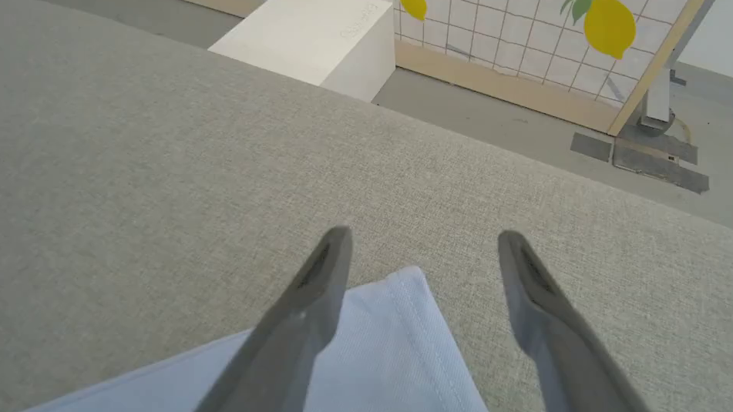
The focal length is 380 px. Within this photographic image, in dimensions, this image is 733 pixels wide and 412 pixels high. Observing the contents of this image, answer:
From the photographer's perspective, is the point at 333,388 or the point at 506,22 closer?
the point at 333,388

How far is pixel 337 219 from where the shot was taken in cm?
19.9

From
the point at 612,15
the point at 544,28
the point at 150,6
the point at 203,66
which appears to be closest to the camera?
the point at 203,66

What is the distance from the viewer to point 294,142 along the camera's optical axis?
23.7 centimetres

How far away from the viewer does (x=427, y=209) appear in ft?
0.66

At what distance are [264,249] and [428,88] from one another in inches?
27.37

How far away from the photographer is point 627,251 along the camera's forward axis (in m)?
0.18

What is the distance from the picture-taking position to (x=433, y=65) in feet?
2.56

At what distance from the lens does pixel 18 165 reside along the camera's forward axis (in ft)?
0.76

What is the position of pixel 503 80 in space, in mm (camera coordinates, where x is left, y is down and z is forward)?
(-270, -248, 718)

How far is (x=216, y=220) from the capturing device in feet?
0.66

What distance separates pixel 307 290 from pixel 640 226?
0.653ft

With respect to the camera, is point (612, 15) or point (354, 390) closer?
point (354, 390)

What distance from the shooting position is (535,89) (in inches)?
27.43

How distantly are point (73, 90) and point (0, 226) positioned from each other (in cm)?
11.2

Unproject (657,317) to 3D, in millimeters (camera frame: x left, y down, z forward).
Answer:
(-137, 53, 162)

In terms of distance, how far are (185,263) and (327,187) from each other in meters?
0.08

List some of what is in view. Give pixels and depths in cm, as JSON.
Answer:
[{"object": "white box", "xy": [318, 35], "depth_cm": 67.4}]
